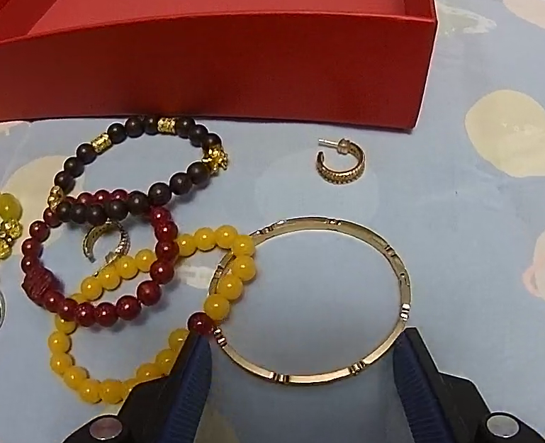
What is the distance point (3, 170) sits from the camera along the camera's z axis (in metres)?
0.18

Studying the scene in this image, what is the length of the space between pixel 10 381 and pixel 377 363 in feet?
0.40

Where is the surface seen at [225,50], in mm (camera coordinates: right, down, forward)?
(-17, -58, 141)

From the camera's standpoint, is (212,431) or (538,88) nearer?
(212,431)

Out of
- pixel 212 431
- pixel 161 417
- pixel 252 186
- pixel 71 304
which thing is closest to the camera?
pixel 161 417

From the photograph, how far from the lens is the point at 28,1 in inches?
9.11

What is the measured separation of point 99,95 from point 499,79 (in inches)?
6.91

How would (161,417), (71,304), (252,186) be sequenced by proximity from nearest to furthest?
1. (161,417)
2. (71,304)
3. (252,186)

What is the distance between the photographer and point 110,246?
0.486ft

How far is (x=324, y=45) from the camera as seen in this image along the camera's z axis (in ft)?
0.43

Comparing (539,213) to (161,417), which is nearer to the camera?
(161,417)

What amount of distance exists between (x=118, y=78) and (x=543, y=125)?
6.93 inches

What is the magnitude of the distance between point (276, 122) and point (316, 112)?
0.69 inches

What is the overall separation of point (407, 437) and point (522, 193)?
0.314 feet

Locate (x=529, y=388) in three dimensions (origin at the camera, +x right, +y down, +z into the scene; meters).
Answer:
(0.075, 0.049, 0.107)

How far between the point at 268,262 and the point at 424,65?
0.08m

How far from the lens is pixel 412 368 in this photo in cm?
9.8

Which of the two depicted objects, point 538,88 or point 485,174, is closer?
point 485,174

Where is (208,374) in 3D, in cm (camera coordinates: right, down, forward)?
(-1.8, 4.3, 11.7)

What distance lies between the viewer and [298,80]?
148 mm

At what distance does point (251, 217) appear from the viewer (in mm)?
148

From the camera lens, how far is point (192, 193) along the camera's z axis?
15.6 centimetres

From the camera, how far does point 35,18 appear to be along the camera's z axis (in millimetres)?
243
